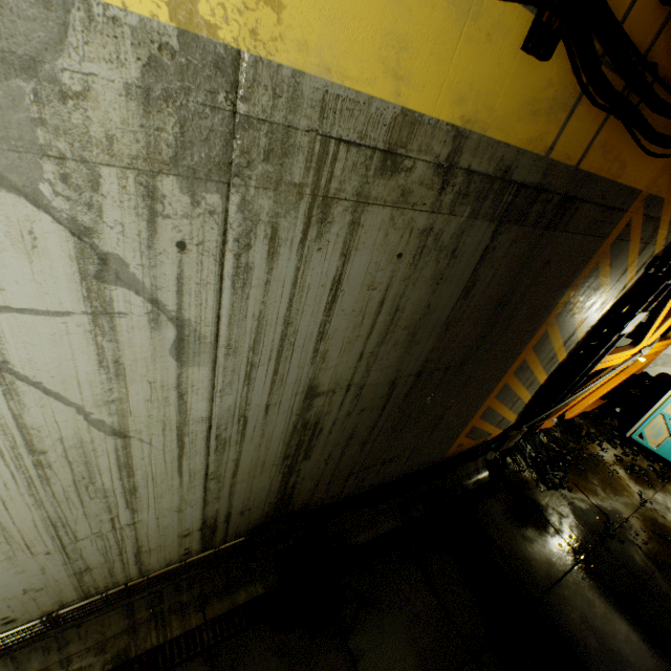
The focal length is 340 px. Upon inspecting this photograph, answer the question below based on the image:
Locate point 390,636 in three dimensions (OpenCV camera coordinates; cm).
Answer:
(71, 391, 435)

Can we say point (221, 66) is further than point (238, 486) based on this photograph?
No

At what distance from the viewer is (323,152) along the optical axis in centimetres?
163

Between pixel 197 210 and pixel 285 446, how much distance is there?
7.50ft

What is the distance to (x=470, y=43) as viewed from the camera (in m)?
1.63

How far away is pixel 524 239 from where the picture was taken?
2.86 m

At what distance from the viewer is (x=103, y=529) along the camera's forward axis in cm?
266

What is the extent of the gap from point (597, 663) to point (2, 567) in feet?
23.4

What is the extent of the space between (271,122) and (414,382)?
2763 millimetres

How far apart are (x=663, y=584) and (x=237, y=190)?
30.2 feet

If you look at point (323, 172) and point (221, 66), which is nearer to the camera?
point (221, 66)

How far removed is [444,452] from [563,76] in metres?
5.01

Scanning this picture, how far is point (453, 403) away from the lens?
14.5ft

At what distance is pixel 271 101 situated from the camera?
1.40 meters

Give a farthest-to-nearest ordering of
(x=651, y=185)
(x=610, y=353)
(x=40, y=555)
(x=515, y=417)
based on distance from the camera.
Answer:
1. (x=610, y=353)
2. (x=515, y=417)
3. (x=651, y=185)
4. (x=40, y=555)

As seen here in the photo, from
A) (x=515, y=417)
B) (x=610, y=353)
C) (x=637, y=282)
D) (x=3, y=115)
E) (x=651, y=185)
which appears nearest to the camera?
(x=3, y=115)

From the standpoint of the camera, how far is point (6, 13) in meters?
0.97

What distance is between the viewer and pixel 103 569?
3.02m

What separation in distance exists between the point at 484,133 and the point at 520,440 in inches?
295

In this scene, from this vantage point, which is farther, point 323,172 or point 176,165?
point 323,172

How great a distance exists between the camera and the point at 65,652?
3436mm

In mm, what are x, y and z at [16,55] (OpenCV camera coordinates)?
(-973, -855, 1022)

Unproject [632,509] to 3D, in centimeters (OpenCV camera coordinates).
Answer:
(638, 373, 720)
